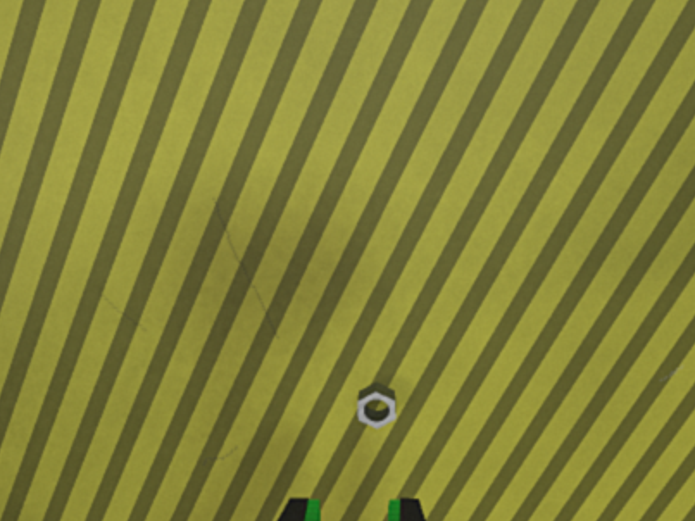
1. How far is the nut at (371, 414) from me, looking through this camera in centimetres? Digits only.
19.3
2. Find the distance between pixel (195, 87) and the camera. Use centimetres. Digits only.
16.5
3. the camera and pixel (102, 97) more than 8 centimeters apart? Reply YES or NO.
YES
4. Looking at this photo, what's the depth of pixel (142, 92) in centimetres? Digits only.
16.7
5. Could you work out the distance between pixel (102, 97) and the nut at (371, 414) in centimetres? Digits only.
10.2
